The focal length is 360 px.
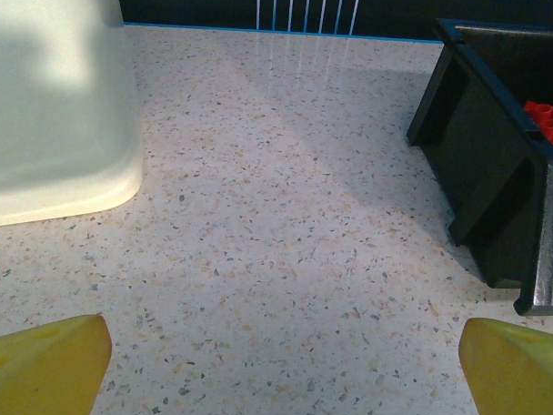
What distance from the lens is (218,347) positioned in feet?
0.527

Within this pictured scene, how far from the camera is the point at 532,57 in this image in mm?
243

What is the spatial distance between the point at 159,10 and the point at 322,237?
1.147 ft

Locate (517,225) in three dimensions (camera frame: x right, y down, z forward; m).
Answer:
(0.113, 0.008, 0.164)

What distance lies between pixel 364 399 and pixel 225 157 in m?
0.167

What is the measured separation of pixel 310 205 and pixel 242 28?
0.966ft

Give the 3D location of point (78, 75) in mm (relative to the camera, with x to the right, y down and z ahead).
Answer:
(-84, -56, 149)

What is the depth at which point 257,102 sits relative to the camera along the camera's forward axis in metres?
0.293

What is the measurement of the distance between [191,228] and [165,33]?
0.859 feet

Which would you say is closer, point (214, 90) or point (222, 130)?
point (222, 130)

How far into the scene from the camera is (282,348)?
162 mm

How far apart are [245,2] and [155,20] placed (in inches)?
4.17

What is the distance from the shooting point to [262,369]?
155 mm

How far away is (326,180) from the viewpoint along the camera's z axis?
0.237m

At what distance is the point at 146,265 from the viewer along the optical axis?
18.6 centimetres

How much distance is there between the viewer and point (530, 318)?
0.589ft

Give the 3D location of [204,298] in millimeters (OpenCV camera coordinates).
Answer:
(-36, 45, 175)

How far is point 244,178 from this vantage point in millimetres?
232

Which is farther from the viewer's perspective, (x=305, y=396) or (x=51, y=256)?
(x=51, y=256)

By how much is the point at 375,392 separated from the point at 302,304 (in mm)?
50

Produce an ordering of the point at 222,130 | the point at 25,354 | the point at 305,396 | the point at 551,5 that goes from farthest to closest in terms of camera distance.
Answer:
the point at 551,5, the point at 222,130, the point at 305,396, the point at 25,354

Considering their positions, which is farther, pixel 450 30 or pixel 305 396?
pixel 450 30

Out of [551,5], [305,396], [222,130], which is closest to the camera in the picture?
[305,396]
